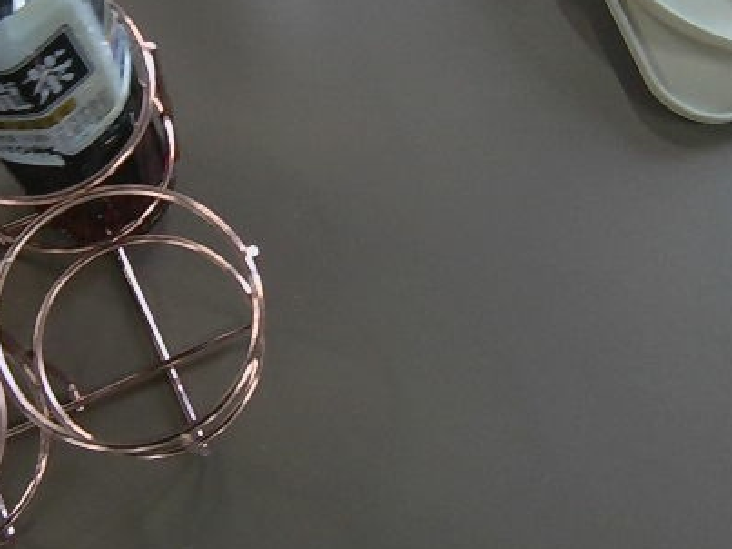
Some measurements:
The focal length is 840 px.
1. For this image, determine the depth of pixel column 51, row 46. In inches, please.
9.0in
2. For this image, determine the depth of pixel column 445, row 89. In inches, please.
16.7in
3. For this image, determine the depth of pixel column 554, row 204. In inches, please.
16.3in
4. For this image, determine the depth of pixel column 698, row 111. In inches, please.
16.6in
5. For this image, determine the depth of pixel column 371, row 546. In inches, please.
14.3in
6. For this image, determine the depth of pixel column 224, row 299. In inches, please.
15.1in
